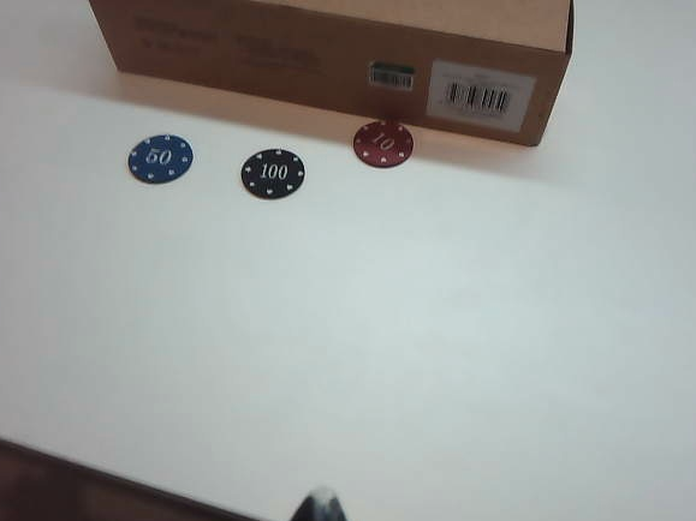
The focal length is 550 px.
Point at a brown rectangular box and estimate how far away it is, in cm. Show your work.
Location: (328, 49)
Opposite edges: (134, 72), (564, 72)
Span in the image = 564 - 134 = 430 px
Actual span ≈ 28.0 cm
Depth = focal length · actual span / span in the image = 550 · 28.0 / 430 = 35.8 cm
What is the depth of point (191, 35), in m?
0.340
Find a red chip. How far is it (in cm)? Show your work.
Location: (382, 141)
Opposite edges: (352, 144), (412, 144)
Span in the image = 412 - 352 = 60 px
Actual span ≈ 3.8 cm
Depth = focal length · actual span / span in the image = 550 · 3.8 / 60 = 34.8 cm
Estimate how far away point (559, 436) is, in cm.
25.6
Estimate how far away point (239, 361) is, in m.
0.272
